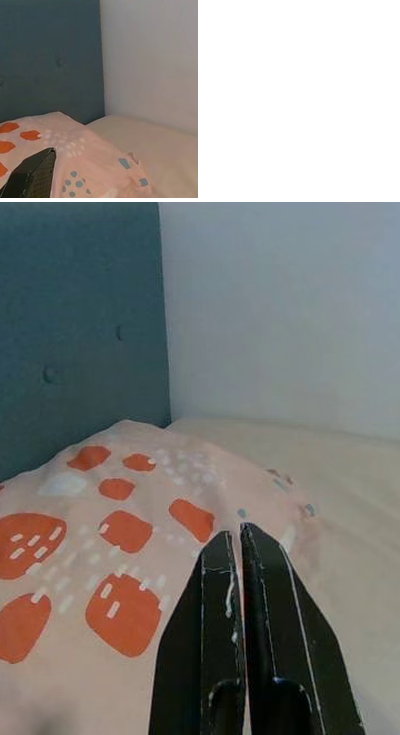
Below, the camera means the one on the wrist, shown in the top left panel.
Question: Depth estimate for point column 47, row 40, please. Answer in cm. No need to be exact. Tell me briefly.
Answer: It's about 86 centimetres away.

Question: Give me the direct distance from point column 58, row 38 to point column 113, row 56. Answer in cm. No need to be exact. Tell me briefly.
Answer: I get 25 centimetres.

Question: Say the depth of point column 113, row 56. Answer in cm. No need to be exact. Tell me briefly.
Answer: I'd estimate 105 centimetres.

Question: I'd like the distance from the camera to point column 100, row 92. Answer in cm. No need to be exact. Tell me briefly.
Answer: About 110 centimetres from the camera.

